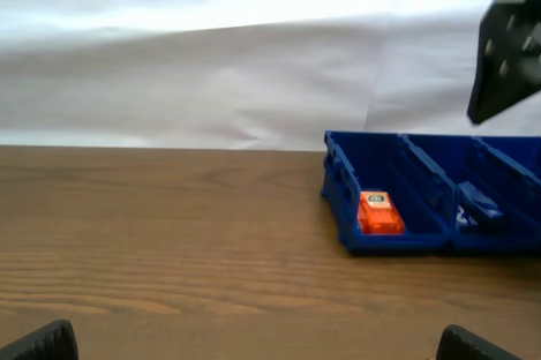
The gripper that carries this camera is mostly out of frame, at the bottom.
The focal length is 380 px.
Tell me which way, left or right, the TCP should go for the blue tray at x=517, y=182.
right

How much does the wrist need to advance for the fingertips to be even with the blue tray at x=517, y=182? Measure in centimeters. Just the number.
32.2

